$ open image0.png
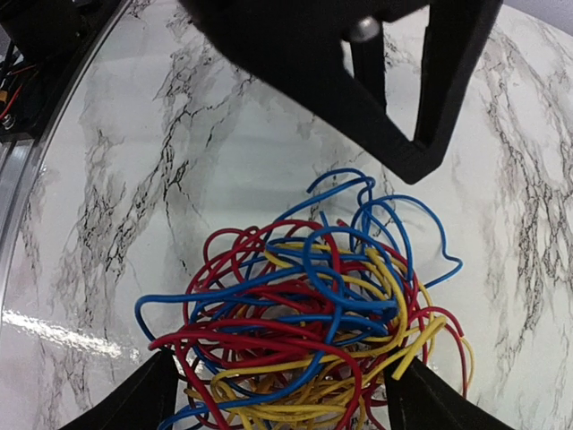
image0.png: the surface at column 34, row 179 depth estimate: 15.7 cm
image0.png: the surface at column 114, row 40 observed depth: 20.8 cm
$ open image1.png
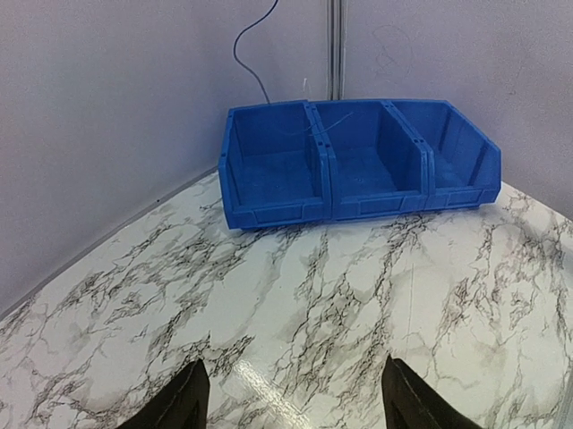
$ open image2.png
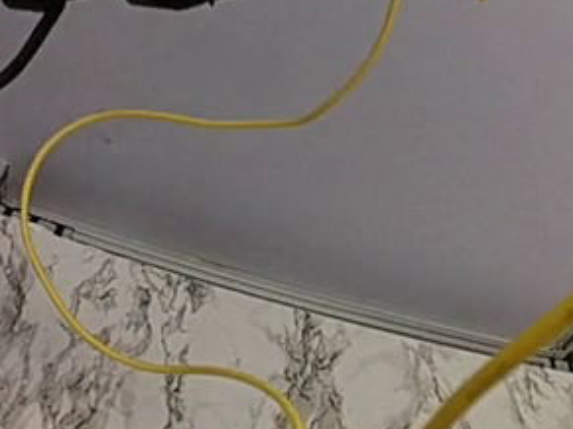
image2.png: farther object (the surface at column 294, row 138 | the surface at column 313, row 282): the surface at column 313, row 282
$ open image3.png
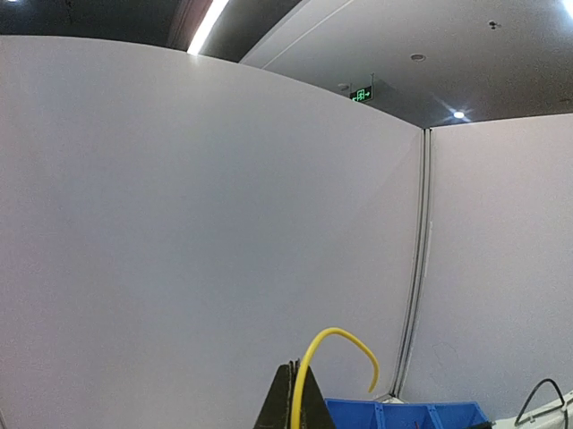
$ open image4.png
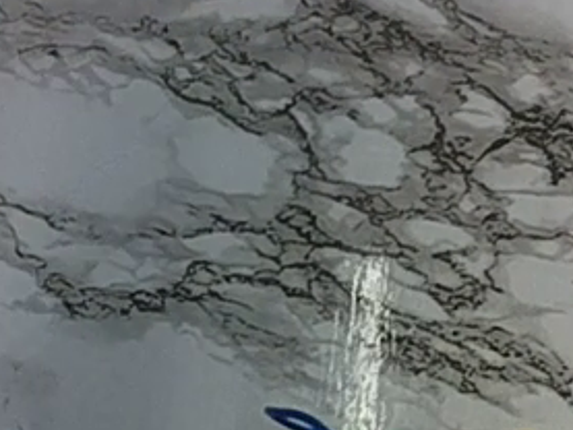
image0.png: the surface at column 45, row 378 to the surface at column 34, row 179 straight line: 12.3 cm
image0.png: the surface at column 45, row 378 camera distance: 11.2 cm
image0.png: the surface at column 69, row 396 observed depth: 11.0 cm
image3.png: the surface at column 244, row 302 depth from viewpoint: 64.2 cm
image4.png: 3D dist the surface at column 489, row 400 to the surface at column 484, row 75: 11.4 cm
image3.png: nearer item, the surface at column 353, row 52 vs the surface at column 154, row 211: the surface at column 154, row 211
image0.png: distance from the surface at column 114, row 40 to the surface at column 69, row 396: 25.8 cm
